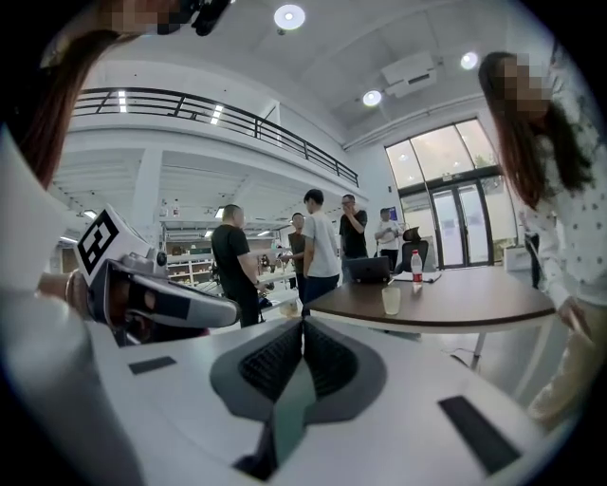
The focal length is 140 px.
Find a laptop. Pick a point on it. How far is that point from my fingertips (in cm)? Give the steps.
Where the fingertips would meet: pixel (296, 314), depth ≈ 10.7 cm
Laptop: pixel (365, 271), depth ≈ 104.2 cm
Forward = object depth - fingertip depth = 104.2 - 10.7 = 93.5 cm
Right of the fingertips ≈ 46.8 cm
Down from the fingertips ≈ 13.2 cm
Straight-line distance = sqrt(forward^2 + right^2 + down^2) = sqrt(93.5^2 + 46.8^2 + 13.2^2) = 105.4 cm
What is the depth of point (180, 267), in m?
4.50
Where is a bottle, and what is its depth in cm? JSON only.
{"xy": [415, 260], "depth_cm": 72.9}
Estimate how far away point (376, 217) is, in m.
4.27
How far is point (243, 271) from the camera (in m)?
1.17
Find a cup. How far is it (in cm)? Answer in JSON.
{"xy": [391, 294], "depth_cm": 52.5}
